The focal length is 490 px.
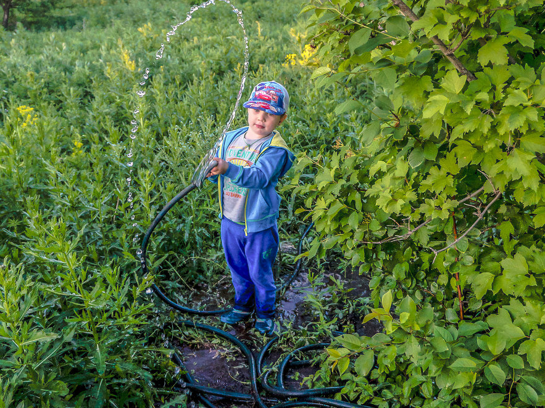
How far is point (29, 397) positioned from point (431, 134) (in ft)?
6.78

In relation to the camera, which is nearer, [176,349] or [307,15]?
[176,349]

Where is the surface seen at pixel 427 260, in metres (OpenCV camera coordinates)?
(0.72, 0.26, 2.31)

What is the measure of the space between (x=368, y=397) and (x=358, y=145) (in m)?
2.39

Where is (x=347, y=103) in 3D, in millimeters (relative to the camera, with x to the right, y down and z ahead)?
(273, -370, 1816)

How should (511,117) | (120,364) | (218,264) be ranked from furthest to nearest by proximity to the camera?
1. (218,264)
2. (120,364)
3. (511,117)

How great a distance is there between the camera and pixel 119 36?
10259mm

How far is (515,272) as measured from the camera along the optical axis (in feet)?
5.75

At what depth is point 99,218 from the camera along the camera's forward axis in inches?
135

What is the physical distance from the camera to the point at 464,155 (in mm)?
1679

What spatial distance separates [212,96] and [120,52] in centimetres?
258

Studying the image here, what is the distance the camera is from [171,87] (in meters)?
6.08

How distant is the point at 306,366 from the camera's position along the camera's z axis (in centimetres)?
302

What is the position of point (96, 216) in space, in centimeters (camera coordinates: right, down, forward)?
(-124, 8, 344)

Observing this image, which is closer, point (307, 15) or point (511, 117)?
point (511, 117)

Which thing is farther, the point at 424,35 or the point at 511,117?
the point at 424,35

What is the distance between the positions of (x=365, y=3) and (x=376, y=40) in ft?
1.83

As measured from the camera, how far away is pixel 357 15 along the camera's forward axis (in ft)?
5.73

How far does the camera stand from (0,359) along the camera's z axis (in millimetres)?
2190

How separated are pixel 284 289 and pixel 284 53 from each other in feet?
17.0

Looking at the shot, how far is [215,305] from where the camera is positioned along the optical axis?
360 centimetres

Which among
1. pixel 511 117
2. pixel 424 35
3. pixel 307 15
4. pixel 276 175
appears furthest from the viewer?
pixel 307 15

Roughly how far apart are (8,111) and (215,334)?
4.46m
